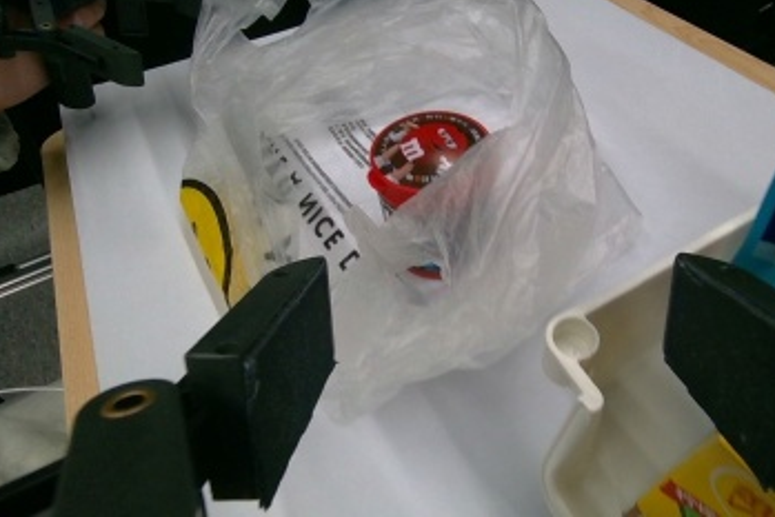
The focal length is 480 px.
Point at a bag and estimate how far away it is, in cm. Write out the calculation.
Location: (391, 156)
Edges: (202, 242), (567, 73)
Apparent span = √((567 - 202)² + (242 - 73)²) = 402 px
True span ≈ 22.4 cm
Distance = focal length × true span / apparent span = 480 × 22.4 / 402 = 26.7 cm
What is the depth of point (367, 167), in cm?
35.2
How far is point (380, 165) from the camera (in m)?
0.244
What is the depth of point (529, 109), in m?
0.231
